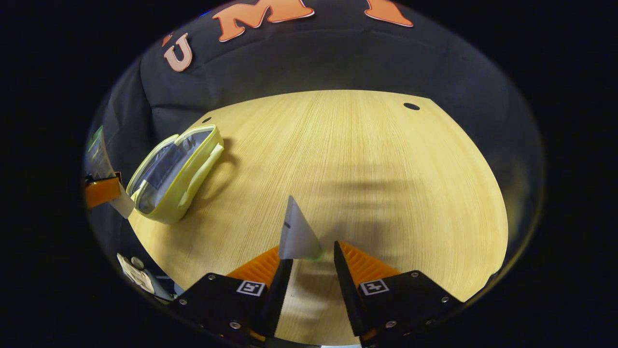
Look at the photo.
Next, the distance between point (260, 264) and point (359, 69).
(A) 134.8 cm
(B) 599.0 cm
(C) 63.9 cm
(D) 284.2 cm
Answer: C
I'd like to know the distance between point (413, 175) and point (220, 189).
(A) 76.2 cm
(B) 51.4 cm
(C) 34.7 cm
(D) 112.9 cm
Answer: C
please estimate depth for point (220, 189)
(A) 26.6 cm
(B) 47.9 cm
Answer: A
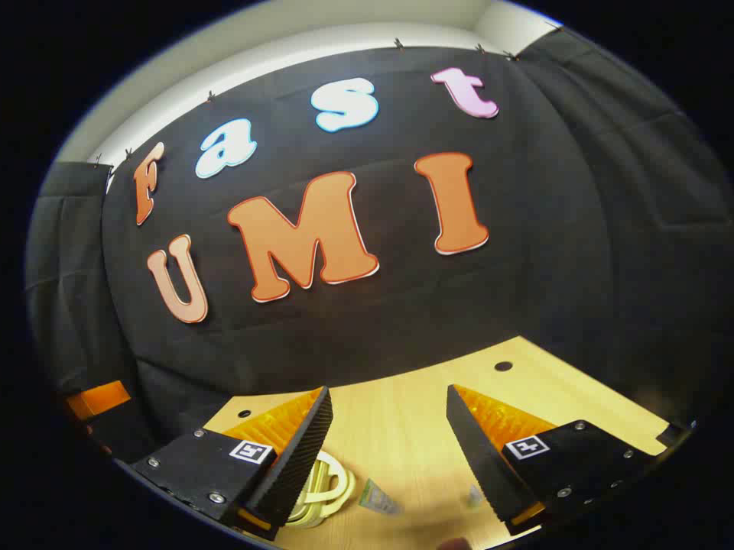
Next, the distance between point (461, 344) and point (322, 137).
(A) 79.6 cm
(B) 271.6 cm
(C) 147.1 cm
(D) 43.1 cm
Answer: A
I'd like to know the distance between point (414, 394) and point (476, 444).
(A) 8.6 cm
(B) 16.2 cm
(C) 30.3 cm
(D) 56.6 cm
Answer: D
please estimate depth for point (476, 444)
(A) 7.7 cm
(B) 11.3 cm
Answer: A
